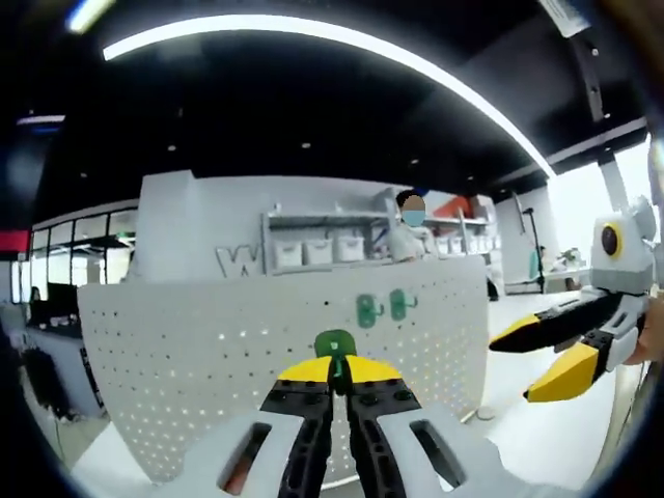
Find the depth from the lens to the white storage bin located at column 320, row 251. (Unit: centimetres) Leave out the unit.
225.5
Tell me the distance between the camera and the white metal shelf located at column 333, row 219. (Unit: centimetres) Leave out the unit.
264.2
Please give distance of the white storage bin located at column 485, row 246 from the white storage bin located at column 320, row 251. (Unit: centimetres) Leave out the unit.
317.4
